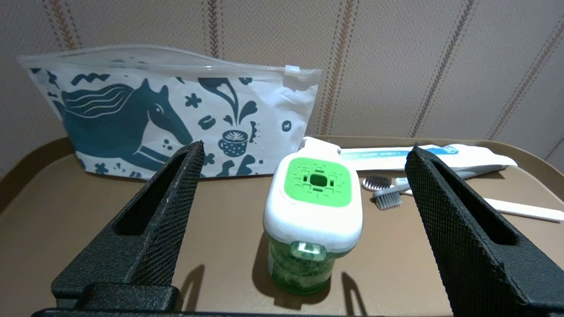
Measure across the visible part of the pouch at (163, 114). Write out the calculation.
Physical size ≈ 22.8 cm
Endpoints: (46, 100), (305, 131)
Size in pixels = √((305 - 46)² + (131 - 100)²) = 261 px
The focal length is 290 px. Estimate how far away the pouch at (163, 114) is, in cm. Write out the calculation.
Distance = focal length · physical size / size in pixels = 290 · 22.8 / 261 = 25.3 cm
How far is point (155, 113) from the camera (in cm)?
23.1
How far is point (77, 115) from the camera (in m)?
0.237
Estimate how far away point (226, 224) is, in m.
0.234
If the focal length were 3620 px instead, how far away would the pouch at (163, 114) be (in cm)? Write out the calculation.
Distance = focal length · physical size / size in pixels = 3620 · 22.8 / 261 = 316.2 cm
